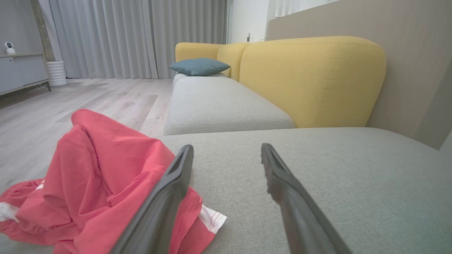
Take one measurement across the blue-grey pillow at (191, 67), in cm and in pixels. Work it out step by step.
Actual size ≈ 64.9 cm
Opposite edges: (168, 67), (230, 67)
Size in pixels = 230 − 168 = 62 px
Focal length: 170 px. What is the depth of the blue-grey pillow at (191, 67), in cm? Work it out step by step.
Depth = focal length × actual size / size in pixels = 170 × 64.9 / 62 = 178.0 cm
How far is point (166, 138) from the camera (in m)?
0.464
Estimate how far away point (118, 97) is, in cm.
211.3
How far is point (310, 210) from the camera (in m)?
0.061
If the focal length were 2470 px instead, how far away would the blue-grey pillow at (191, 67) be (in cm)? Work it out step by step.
Depth = focal length × actual size / size in pixels = 2470 × 64.9 / 62 = 2585.5 cm
